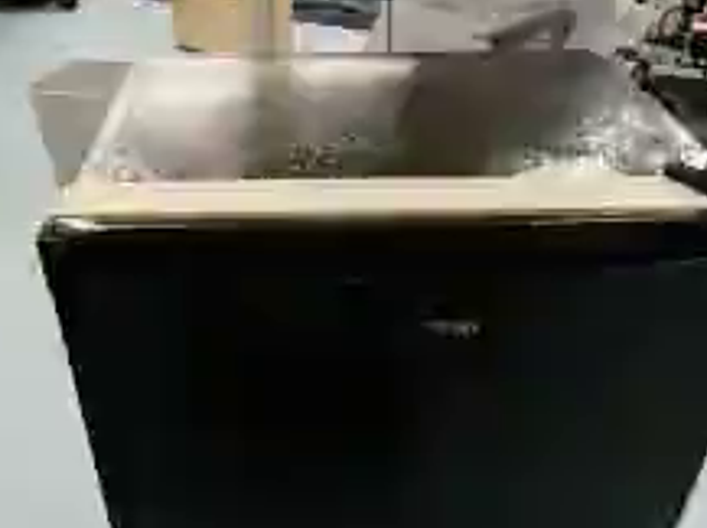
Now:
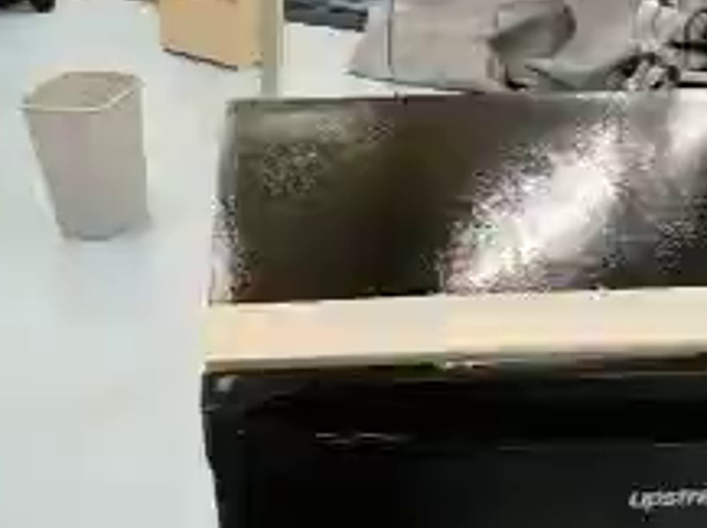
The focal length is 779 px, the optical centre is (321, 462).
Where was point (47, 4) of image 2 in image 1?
[72, 4]
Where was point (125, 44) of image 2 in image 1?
[143, 41]
